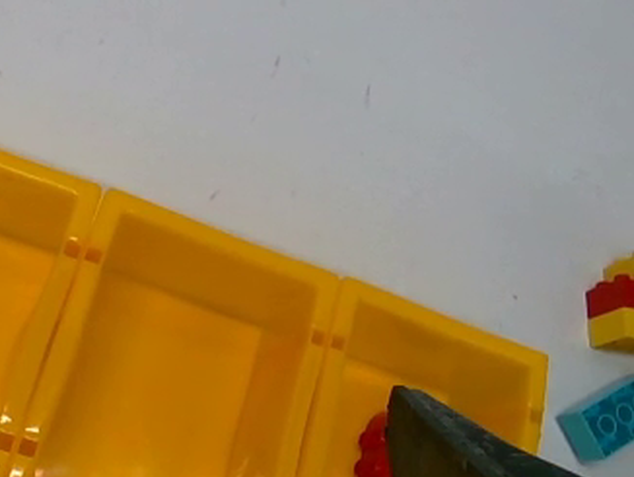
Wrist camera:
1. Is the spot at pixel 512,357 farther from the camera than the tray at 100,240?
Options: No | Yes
Yes
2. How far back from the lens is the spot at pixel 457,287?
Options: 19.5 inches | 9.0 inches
19.5 inches
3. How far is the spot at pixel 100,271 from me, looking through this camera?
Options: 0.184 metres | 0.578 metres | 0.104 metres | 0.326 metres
0.326 metres
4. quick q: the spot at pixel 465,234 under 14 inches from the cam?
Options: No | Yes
No
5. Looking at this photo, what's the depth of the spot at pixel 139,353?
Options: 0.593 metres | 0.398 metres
0.398 metres
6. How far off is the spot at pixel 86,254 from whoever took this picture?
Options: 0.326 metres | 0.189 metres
0.326 metres
